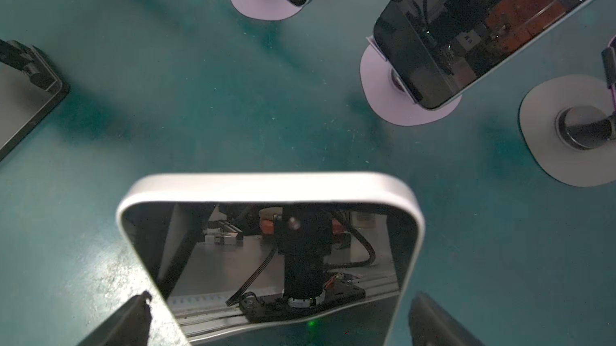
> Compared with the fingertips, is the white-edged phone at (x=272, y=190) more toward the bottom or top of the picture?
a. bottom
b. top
b
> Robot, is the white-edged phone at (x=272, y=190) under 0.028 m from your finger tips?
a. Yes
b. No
b
